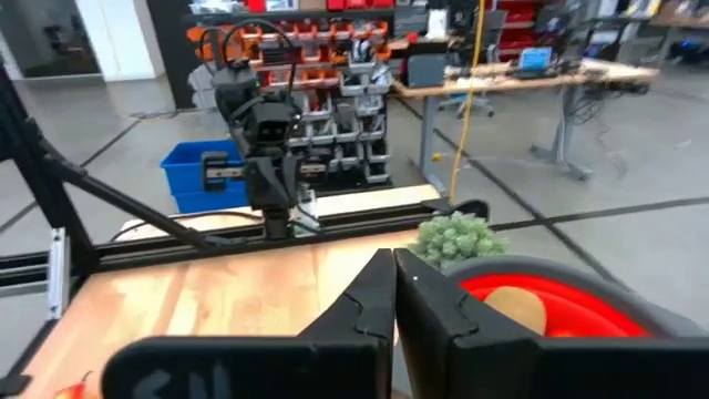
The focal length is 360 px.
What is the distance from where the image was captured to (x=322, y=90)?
231.4 cm

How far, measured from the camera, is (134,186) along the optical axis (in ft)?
9.248

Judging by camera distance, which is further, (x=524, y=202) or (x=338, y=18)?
(x=524, y=202)

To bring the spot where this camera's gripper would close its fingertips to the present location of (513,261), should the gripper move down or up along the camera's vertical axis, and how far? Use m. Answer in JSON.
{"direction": "down", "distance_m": 0.036}

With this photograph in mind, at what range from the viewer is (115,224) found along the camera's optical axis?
2.285 m

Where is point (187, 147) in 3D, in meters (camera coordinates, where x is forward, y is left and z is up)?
(2.617, 1.240, 0.399)

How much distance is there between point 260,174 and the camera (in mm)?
474

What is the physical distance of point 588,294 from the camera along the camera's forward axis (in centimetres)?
30.7

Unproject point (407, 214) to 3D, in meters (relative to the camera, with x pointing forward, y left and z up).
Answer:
(0.794, -0.114, -0.027)

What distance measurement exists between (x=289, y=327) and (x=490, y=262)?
0.344 metres

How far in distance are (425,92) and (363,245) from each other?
5.694ft

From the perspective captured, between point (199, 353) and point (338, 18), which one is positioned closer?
point (199, 353)

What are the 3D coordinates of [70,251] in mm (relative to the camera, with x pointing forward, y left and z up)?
(637, 516, -88)

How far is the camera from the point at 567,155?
3.125 meters

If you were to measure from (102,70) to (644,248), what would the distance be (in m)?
6.340

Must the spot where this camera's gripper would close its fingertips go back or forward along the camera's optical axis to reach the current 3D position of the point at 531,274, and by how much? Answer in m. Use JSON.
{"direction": "forward", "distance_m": 0.220}

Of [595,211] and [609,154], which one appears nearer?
[595,211]

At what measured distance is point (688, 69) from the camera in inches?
218.00

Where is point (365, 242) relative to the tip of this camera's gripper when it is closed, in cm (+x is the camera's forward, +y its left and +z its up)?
(62.5, -0.8, -6.4)

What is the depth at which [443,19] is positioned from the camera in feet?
14.427

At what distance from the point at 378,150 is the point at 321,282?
2.028 m

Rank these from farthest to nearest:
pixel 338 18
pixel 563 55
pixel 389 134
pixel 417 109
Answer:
1. pixel 417 109
2. pixel 389 134
3. pixel 563 55
4. pixel 338 18

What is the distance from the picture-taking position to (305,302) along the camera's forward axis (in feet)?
1.957

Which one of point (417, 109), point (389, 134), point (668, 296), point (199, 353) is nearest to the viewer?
point (199, 353)

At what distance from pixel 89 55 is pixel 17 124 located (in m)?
5.703

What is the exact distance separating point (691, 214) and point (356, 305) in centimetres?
311.8

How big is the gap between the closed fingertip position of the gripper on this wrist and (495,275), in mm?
261
